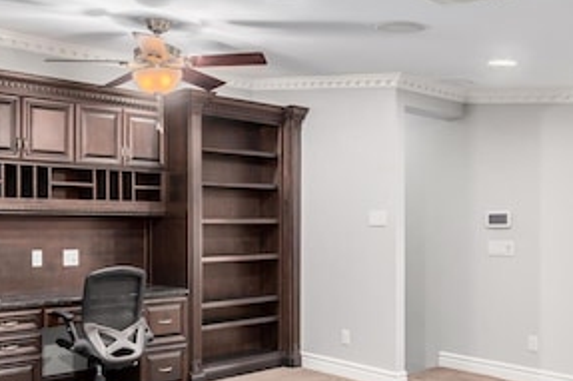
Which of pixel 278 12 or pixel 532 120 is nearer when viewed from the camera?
pixel 278 12

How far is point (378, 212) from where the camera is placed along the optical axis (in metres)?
5.39

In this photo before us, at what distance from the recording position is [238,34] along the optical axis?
13.7ft

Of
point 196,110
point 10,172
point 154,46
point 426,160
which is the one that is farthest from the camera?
point 426,160

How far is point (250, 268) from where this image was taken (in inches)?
233

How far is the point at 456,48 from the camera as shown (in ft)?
14.5

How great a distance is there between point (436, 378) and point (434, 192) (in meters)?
1.62

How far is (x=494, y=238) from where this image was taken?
19.2ft

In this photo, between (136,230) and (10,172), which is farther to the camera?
(136,230)

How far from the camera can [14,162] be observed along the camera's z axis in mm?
4160

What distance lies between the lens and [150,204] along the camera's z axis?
16.5 ft

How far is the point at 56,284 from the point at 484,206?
3.65m

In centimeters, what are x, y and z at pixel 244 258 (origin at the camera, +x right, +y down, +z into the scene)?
(-37, 57, 543)

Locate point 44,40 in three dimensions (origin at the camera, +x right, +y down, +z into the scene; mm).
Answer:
(-1670, -1033, 4332)

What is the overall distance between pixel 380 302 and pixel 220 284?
4.47 feet

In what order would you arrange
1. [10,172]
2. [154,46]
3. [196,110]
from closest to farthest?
[154,46] < [10,172] < [196,110]

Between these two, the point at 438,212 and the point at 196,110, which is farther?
the point at 438,212

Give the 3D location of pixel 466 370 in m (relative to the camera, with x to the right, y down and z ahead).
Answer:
(1.54, 1.59, 5.94)

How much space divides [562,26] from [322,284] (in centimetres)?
278

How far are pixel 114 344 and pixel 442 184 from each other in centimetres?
337

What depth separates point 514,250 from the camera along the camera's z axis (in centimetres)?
573

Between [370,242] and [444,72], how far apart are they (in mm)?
1415

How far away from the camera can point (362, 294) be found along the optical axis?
5.45 meters
